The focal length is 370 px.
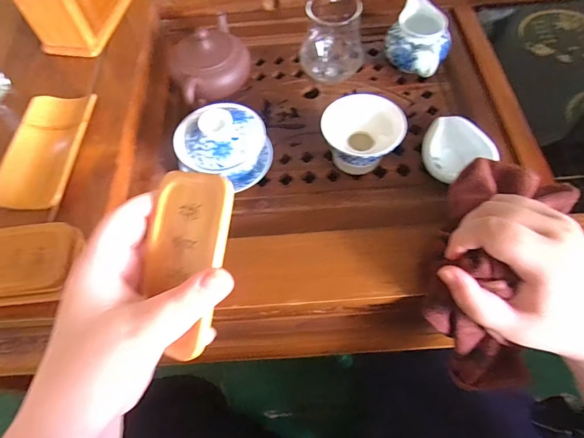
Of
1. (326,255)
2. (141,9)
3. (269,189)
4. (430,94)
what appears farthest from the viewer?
(141,9)

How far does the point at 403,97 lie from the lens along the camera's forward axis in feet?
1.580

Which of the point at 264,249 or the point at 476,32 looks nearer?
the point at 264,249

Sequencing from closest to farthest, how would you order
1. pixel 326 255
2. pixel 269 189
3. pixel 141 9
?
pixel 326 255
pixel 269 189
pixel 141 9

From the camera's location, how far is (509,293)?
10.24 inches

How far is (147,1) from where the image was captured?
1.797 ft

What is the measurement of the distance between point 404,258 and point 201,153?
225mm

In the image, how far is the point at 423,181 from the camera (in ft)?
1.358

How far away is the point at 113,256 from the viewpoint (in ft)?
0.722

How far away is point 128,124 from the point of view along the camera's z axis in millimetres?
439

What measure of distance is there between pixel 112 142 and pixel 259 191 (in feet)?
0.570

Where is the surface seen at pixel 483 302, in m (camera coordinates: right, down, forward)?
(0.138, 0.060, 0.265)

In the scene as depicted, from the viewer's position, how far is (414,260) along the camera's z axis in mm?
327

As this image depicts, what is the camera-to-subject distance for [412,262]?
1.075 ft

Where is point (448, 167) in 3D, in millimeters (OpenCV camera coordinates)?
(173, -57, 409)

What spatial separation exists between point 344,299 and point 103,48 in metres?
0.454

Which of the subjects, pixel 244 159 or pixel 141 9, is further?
pixel 141 9

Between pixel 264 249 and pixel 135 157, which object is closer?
pixel 264 249

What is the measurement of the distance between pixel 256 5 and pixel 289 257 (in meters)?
0.433

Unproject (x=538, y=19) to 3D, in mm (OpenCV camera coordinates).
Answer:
(338, -273, 504)

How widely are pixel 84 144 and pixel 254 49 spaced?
0.266 meters

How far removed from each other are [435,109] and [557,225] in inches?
9.95

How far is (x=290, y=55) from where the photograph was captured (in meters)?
0.523
